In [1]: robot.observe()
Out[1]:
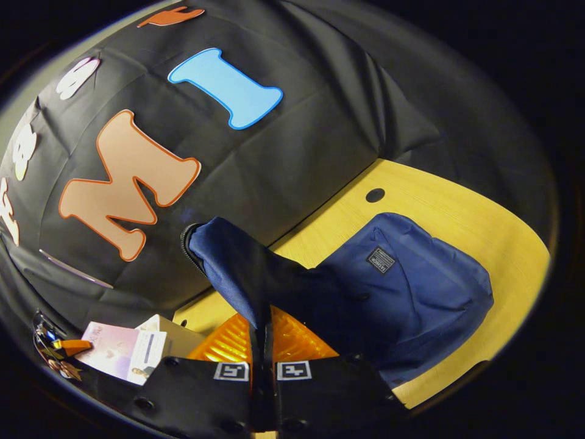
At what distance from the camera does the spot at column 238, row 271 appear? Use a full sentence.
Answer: The spot at column 238, row 271 lies at roughly 12.8cm from the camera.
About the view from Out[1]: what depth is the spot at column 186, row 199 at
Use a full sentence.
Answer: Along the camera's viewing axis, the spot at column 186, row 199 is 42.6cm out.
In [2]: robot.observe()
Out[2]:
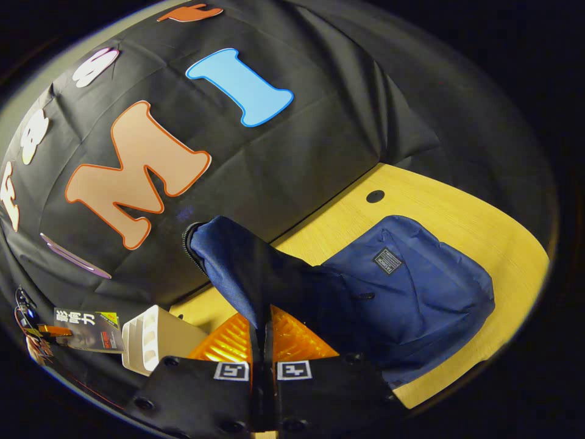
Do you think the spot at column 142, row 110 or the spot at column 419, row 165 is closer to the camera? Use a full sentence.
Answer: Checking the spot at column 142, row 110 against the spot at column 419, row 165, the one with less depth is the spot at column 142, row 110.
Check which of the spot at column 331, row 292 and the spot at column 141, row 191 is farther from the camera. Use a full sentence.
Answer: Depth comparison of the spot at column 331, row 292 and the spot at column 141, row 191: the farther is the spot at column 141, row 191.
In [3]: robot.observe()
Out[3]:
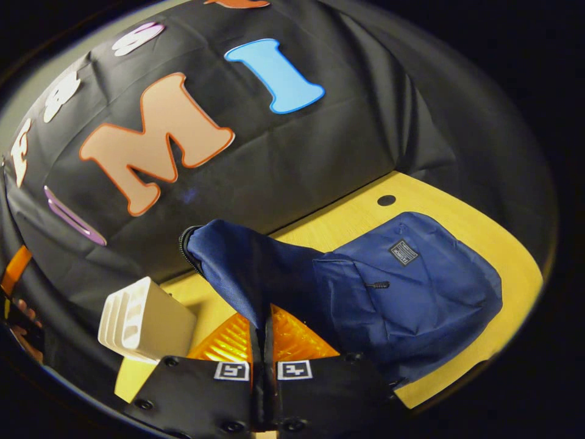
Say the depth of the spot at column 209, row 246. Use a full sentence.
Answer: The distance from the camera to the spot at column 209, row 246 is 12.3cm.
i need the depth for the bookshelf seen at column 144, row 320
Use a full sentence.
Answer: As far as I can tell, the bookshelf seen at column 144, row 320 is 25.9cm from the camera.
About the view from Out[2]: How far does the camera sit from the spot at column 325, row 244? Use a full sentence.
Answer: The distance from the camera to the spot at column 325, row 244 is 49.4cm.
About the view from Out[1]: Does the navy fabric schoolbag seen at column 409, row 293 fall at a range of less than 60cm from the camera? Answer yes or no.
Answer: Yes
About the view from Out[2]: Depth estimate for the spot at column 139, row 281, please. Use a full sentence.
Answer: From the lens, the spot at column 139, row 281 is about 46.7cm away.
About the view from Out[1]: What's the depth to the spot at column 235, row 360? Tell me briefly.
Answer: The depth of the spot at column 235, row 360 is 6.5cm.
